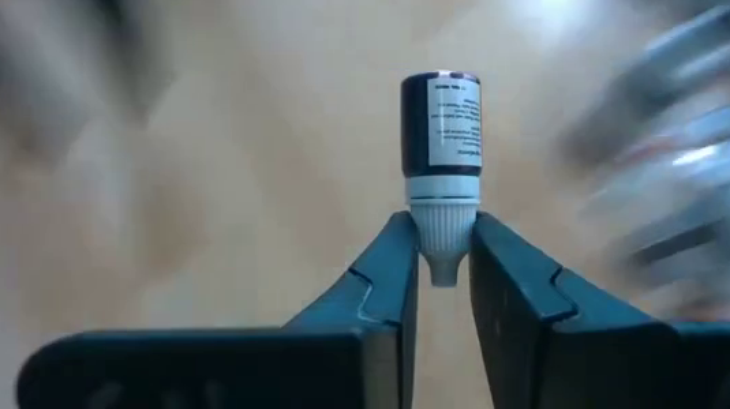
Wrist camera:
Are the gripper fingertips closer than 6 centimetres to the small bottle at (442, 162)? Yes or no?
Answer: Yes
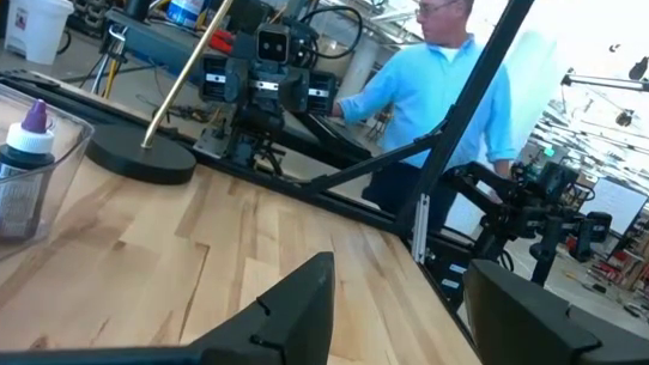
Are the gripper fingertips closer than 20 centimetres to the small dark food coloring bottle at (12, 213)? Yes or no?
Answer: No
